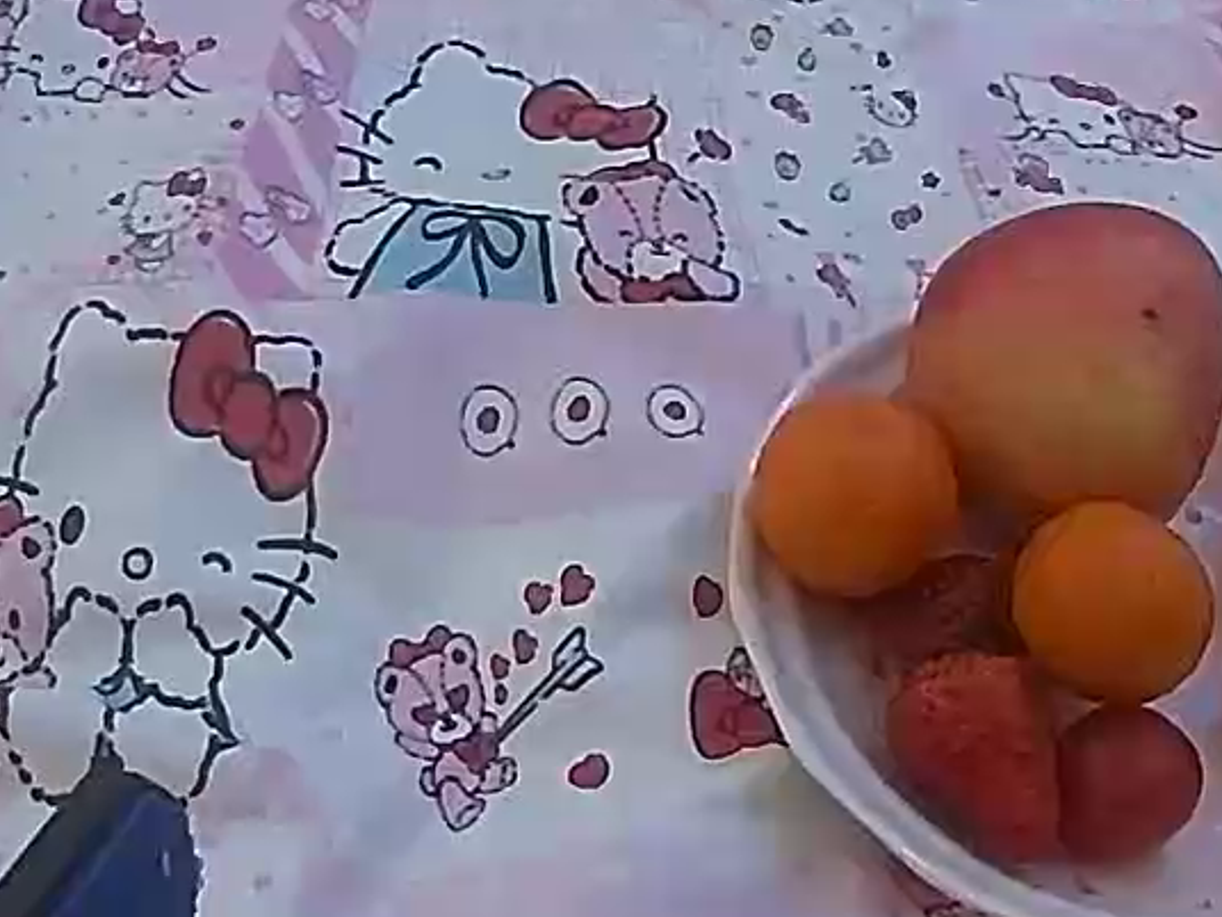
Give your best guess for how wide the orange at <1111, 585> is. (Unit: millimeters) I'd say 43 millimeters.
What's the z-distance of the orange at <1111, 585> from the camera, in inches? Somewhere near 10.7 inches.
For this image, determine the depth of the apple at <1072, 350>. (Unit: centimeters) Somewhere near 29.2 centimeters.
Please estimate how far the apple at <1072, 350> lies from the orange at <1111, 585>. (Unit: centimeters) It's about 5.1 centimeters.
